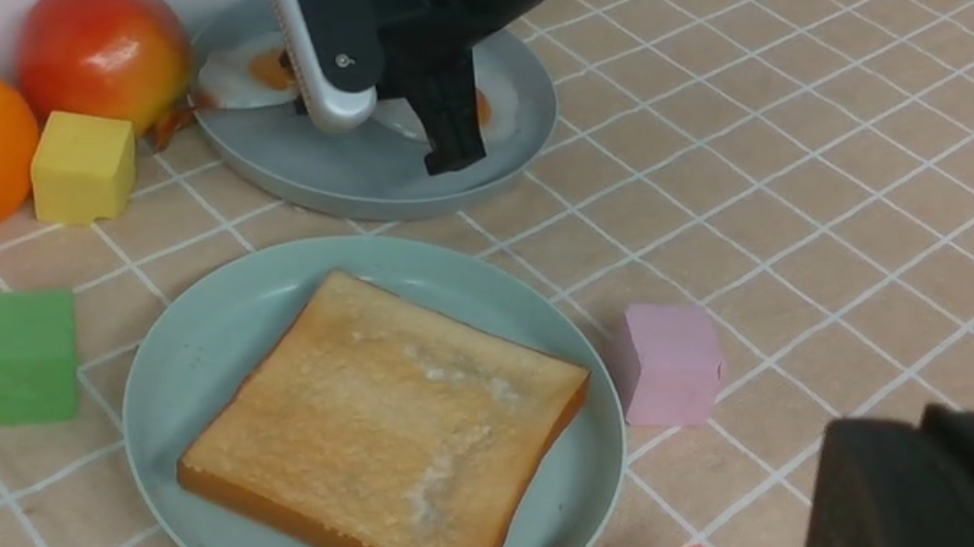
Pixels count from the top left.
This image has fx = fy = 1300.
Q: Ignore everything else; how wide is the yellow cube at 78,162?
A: Around 1.7 inches.
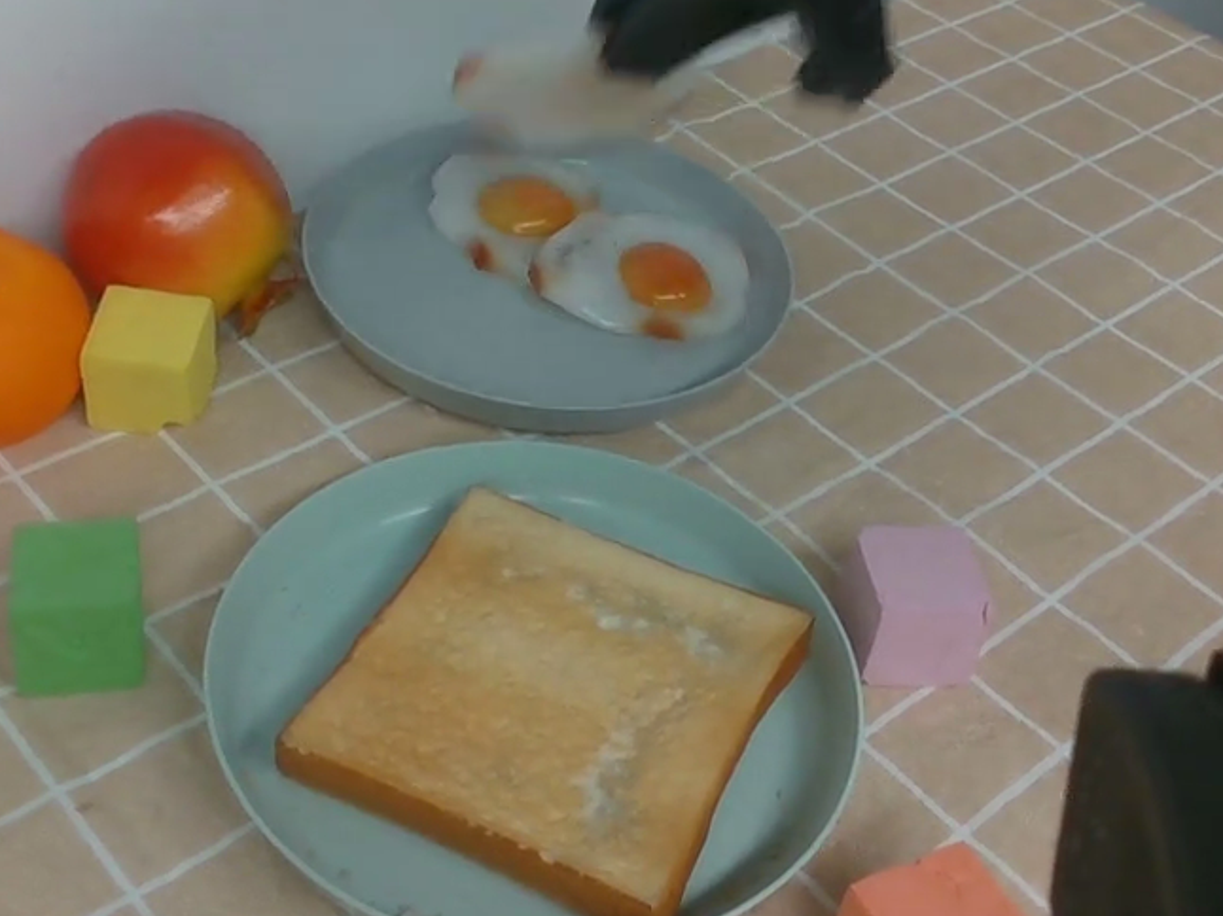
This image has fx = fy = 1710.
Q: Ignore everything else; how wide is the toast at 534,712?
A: Around 4.4 inches.
